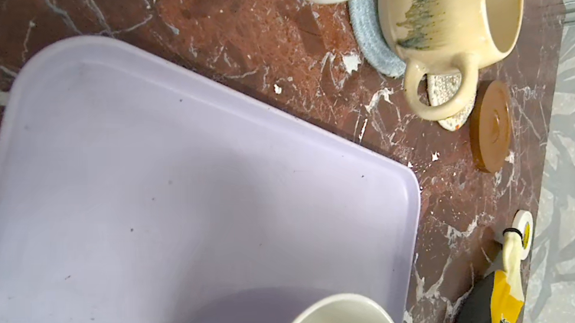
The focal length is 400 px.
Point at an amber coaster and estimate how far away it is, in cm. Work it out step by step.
Location: (492, 124)
Opposite edges: (489, 82), (493, 172)
Span in pixels = √((493 - 489)² + (172 - 82)²) = 90 px
Actual span ≈ 10.7 cm
Distance from the camera = focal length × actual span / span in pixels = 400 × 10.7 / 90 = 47.6 cm
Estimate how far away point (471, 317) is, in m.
0.482
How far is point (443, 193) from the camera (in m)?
0.439
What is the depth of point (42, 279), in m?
0.165
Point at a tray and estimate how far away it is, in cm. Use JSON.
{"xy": [165, 196], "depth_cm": 20.3}
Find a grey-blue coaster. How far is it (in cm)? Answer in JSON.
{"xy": [378, 53], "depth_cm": 32.3}
